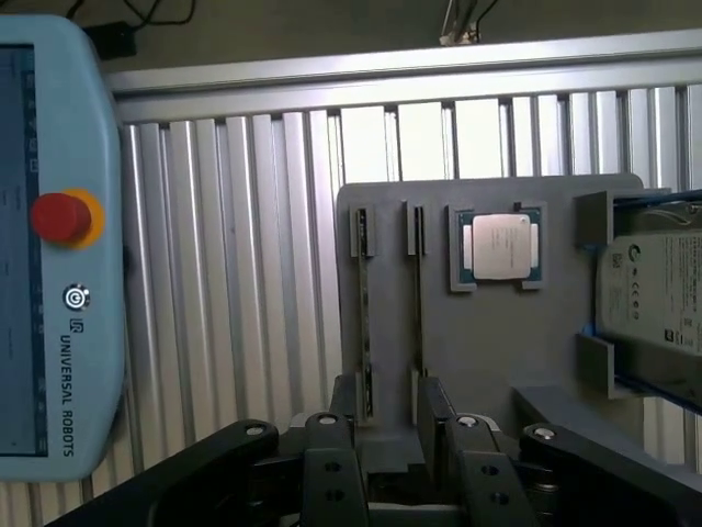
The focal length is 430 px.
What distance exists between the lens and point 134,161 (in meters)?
0.305

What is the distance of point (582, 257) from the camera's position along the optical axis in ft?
0.957

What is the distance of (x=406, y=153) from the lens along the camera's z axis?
300 mm

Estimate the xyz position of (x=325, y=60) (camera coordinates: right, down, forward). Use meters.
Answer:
(-0.017, -0.143, 0.296)

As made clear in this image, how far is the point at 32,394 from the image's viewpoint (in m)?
0.277

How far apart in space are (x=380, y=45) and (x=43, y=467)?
113.0cm

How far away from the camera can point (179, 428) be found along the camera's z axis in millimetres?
311

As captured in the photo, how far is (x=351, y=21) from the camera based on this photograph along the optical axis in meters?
1.118

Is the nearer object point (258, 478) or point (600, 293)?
point (258, 478)

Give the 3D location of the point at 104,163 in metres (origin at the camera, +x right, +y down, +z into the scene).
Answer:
(-0.152, -0.065, 0.265)

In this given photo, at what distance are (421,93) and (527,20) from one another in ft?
3.268

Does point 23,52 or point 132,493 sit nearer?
point 132,493

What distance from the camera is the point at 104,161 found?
0.265 meters

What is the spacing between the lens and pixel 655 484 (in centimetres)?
7.9

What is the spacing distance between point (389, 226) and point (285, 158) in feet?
0.289

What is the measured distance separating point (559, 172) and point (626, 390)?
147 millimetres

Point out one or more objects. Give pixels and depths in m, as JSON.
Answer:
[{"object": "ram", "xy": [363, 313], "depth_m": 0.283}, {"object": "grey tray", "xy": [483, 351], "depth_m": 0.297}, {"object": "hard drive", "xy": [656, 294], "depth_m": 0.229}, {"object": "teach pendant", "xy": [55, 242], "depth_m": 0.250}, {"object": "processor chip", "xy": [501, 246], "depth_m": 0.279}]

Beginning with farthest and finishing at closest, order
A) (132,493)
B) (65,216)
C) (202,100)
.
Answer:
(202,100) > (65,216) > (132,493)
